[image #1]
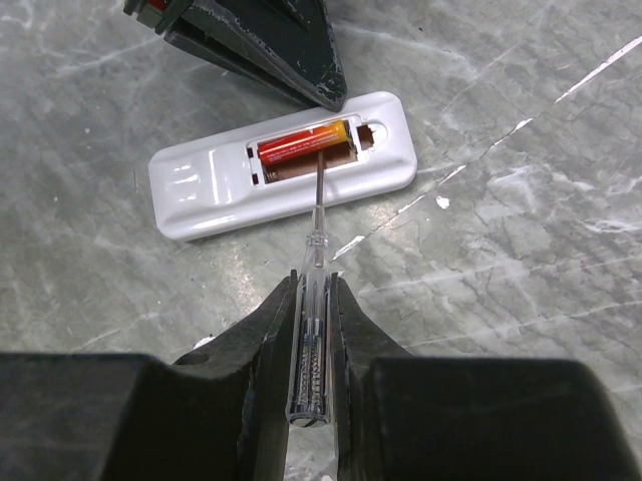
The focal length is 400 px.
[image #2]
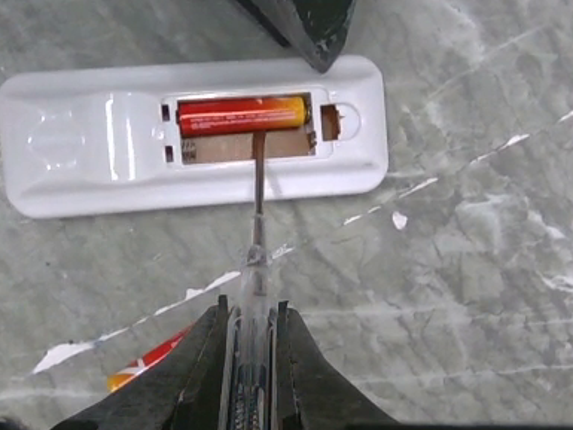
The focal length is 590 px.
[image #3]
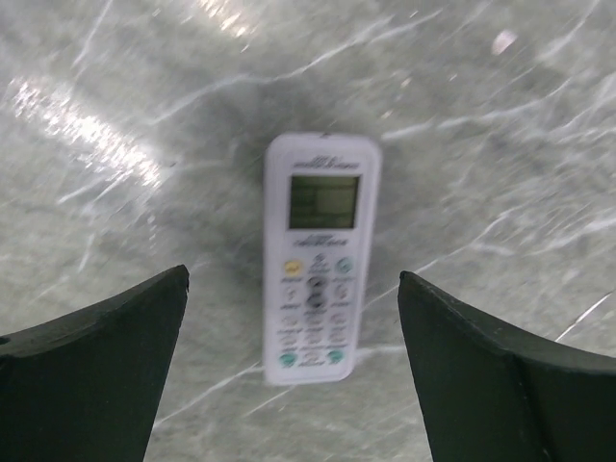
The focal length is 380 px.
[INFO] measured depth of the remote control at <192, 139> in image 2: 19.9 cm
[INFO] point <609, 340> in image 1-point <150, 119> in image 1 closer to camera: Point <609, 340> in image 1
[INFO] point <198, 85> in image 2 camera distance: 19.8 cm
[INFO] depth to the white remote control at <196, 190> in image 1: 19.2 cm
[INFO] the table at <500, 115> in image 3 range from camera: 18.4 cm
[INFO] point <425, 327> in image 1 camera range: 18.5 cm
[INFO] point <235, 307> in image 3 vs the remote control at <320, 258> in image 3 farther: Point <235, 307> in image 3
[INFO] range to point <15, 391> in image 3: 6.2 cm
